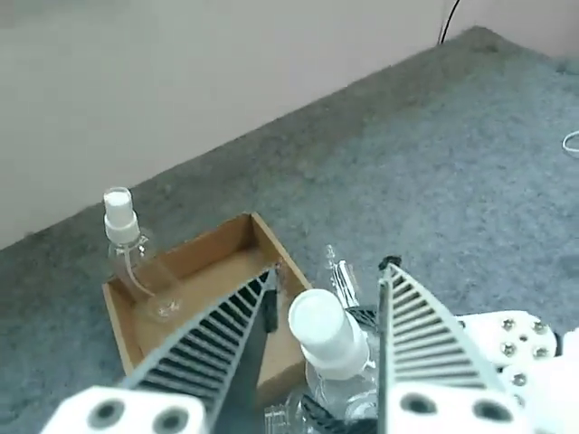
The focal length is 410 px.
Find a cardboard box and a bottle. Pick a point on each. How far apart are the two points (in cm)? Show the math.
Cardboard box: pixel (218, 261), depth ≈ 41.4 cm
Bottle: pixel (133, 255), depth ≈ 31.8 cm
Gap across the image ≈ 5.2 cm
Depth gap = 41.4 − 31.8 = 9.6 cm
Total distance = √(gap across the image² + depth gap²) = √(5.2² + 9.6²) = 10.9 cm
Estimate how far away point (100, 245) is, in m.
0.451
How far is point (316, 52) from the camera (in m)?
0.552
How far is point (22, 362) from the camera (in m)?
0.365
